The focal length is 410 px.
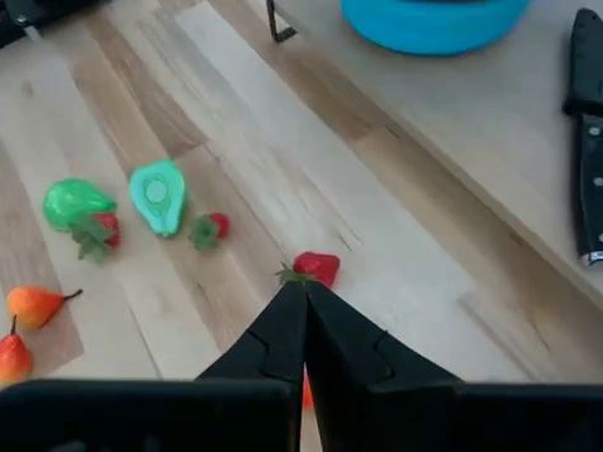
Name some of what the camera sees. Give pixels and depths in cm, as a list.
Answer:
- red strawberry (317, 266): 28.3 cm
- green pear (74, 202): 33.2 cm

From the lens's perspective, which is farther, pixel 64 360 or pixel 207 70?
pixel 207 70

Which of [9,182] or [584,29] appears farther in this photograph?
[9,182]

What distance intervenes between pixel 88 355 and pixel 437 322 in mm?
252

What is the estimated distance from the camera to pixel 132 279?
316 mm

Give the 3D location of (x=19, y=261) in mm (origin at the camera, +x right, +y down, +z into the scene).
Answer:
(-242, 31, 332)

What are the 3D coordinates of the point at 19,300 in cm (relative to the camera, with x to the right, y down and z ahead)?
(-20.8, 5.5, 28.5)

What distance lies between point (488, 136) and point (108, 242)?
292mm

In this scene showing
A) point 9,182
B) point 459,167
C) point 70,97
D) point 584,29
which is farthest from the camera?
point 70,97

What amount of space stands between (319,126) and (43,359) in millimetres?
294

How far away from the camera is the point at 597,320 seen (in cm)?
27.9

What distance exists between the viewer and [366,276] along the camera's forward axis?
0.304 m

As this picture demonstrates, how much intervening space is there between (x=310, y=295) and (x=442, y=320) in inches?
8.60

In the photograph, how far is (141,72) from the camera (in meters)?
0.422

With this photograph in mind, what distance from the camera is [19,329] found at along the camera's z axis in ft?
0.997

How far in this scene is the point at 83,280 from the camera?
31.9cm

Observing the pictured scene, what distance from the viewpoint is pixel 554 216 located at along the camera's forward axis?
0.264 m

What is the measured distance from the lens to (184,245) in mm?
327
